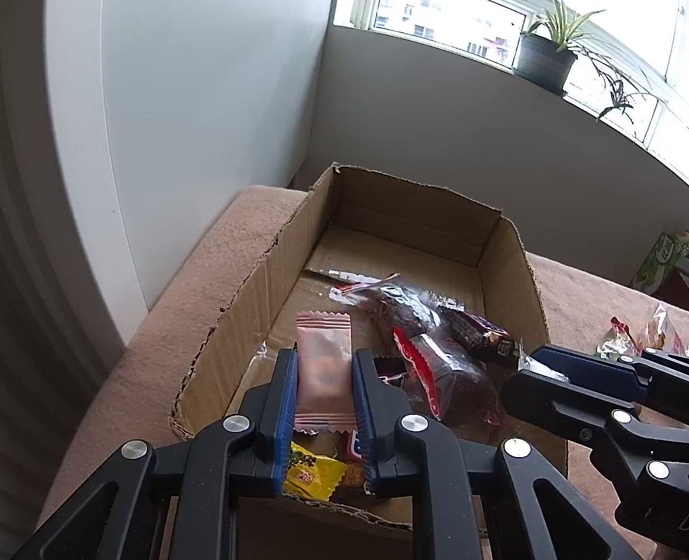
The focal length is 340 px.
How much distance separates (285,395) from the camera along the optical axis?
0.091m

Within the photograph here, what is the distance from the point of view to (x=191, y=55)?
0.175 metres

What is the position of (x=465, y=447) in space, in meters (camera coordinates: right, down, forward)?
(0.030, 0.041, 0.071)

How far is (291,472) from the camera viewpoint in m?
0.131

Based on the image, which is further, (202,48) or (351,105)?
(351,105)

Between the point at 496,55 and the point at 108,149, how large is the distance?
1.527 meters

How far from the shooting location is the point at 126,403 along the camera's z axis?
15.4 cm

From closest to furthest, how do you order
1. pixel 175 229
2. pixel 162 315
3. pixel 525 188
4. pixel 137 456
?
pixel 137 456 < pixel 162 315 < pixel 175 229 < pixel 525 188

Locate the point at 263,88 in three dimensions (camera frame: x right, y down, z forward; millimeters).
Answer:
(-91, -221, 337)

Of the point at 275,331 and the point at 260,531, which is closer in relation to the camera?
the point at 260,531

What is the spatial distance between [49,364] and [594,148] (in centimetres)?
104.5

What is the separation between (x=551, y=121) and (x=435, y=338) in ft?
2.335

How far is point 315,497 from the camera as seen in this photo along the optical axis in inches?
4.94

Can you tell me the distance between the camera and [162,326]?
0.200 meters

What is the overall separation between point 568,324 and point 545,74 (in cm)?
60.8

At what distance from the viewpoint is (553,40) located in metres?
0.494

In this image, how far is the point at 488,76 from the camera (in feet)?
1.883

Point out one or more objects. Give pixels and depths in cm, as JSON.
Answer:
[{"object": "open cardboard box", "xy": [249, 313], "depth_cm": 16.7}, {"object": "pink wrapped packet", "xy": [323, 374], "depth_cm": 11.5}]
